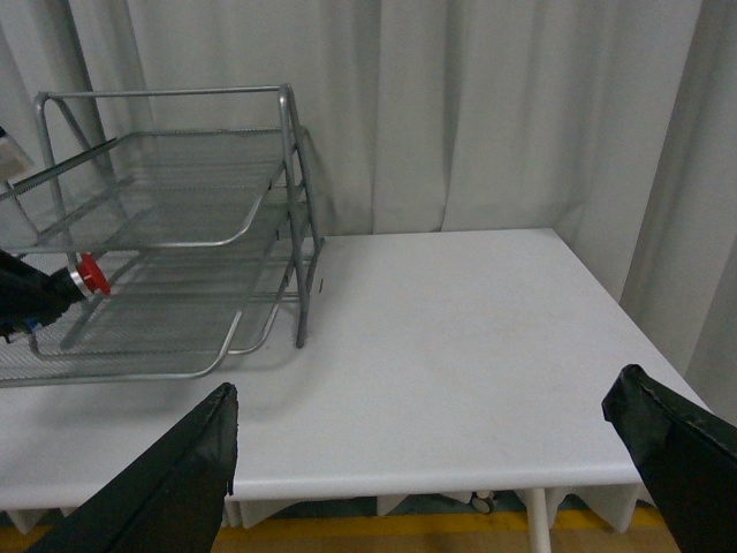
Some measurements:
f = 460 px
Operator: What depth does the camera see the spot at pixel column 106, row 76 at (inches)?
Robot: 24.2 in
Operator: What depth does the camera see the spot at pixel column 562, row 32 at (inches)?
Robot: 24.0 in
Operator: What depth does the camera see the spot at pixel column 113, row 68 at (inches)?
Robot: 24.1 in
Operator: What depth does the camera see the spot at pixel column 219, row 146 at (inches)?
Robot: 26.3 in
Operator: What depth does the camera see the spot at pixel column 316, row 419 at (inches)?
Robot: 17.3 in
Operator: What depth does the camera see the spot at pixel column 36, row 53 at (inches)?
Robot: 23.3 in
